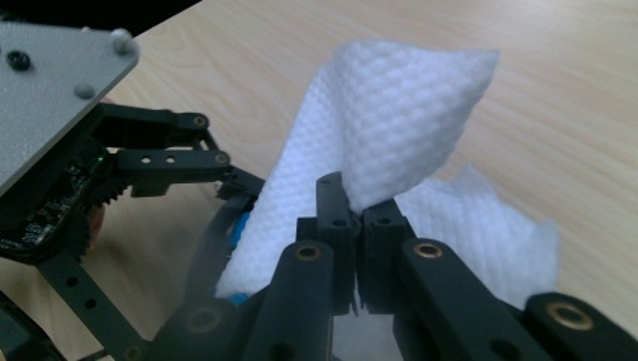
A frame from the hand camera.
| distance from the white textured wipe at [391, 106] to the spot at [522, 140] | 14.5 centimeters |
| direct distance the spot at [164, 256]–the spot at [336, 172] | 13.7 centimeters |
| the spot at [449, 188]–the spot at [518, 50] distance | 13.1 centimeters |
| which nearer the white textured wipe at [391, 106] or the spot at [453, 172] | The white textured wipe at [391, 106] |
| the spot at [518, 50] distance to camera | 22.9 centimeters |
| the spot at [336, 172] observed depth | 9.9 centimeters |
